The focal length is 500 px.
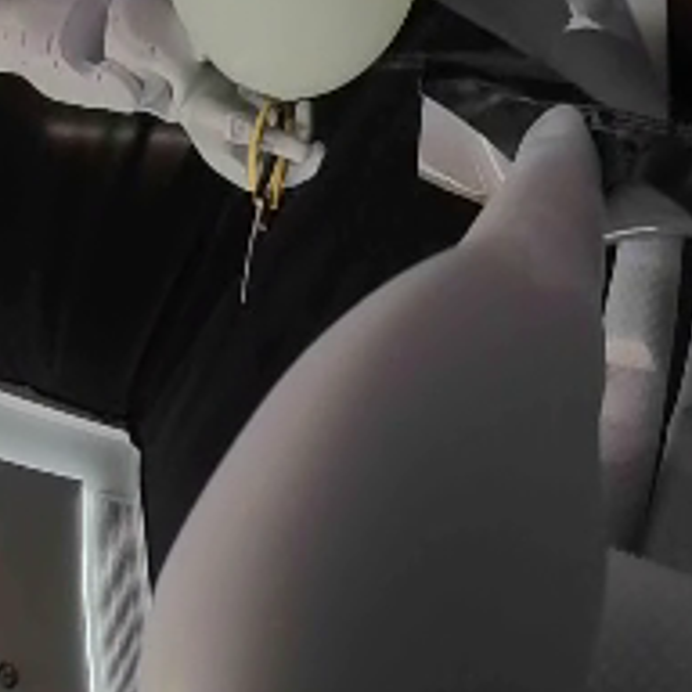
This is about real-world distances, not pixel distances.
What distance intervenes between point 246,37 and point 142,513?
57.46 inches

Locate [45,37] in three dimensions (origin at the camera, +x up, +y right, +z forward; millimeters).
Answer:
(236, -318, 419)

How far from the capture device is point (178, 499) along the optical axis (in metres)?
1.315

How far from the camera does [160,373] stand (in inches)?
59.91

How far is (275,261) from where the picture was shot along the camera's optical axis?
3.924 feet

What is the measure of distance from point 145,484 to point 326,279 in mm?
877

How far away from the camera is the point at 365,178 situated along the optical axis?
101.7 centimetres

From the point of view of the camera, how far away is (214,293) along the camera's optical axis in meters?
1.379

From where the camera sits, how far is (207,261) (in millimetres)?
1340

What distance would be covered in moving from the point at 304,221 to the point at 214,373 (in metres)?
0.412

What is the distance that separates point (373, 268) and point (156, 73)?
0.581m

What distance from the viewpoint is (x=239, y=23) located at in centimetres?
24.5

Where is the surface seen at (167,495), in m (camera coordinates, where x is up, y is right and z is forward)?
(-0.343, -0.516, 1.368)

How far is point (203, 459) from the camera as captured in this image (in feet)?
4.111

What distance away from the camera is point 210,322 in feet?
4.526

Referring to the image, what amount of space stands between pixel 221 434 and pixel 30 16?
0.895 metres

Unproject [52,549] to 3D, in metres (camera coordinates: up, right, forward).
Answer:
(-0.464, -0.840, 1.253)

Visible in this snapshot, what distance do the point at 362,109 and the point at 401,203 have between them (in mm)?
286
